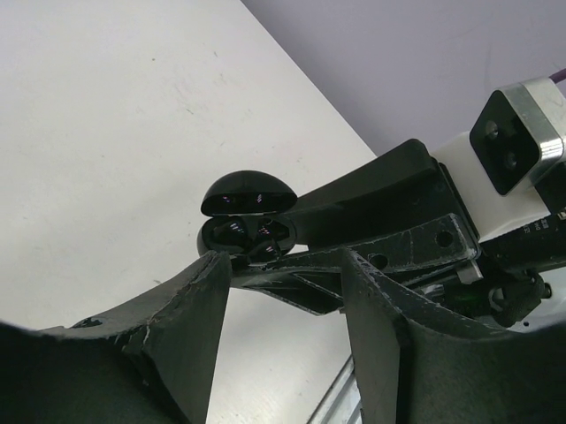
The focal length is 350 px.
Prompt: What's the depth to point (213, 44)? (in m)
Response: 0.607 m or so.

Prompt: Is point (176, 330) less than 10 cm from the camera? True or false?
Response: True

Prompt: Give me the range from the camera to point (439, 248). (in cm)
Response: It's roughly 16.6 cm from the lens.

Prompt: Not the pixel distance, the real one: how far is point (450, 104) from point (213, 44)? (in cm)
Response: The distance is about 43.0 cm.

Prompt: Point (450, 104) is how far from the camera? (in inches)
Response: 23.8 in.

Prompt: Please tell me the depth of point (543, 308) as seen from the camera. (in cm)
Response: 27.9 cm or so.

